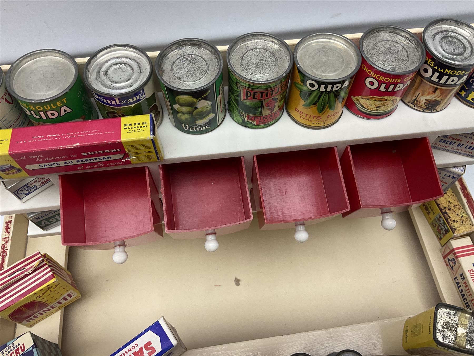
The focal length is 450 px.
What would you say the width of the red drawer at pixel (109, 210) is? [cm] Just the number.
4.3

The silver can lid at pixel (42, 76) to the red drawer at pixel (109, 210), how far? [cm] Just the number.
6.5

How far is the silver can lid at pixel (42, 76) from where the picture was taken? [cm] Just the number.
17.1

Whats the length of the silver can lid at pixel (42, 76)
[cm] Just the number.
2.7

The red drawer at pixel (109, 210) is how far from the camera? [cm] Just the number.
20.6

What is the real-world size of the can with red label at pixel (384, 71) at its longest? [cm] Just the number.
3.8

Say the depth of the can with red label at pixel (384, 71). [cm] Just the number.
16.5

